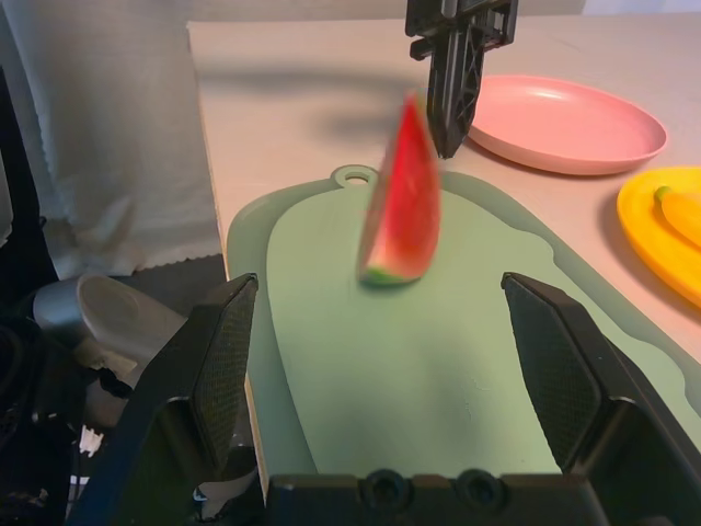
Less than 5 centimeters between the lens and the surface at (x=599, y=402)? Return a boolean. false
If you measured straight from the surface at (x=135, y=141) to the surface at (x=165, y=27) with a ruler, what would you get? about 24.7 centimeters
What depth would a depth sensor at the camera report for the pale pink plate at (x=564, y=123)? about 42.3 centimeters
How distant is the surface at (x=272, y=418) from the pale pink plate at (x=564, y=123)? about 39.7 centimeters
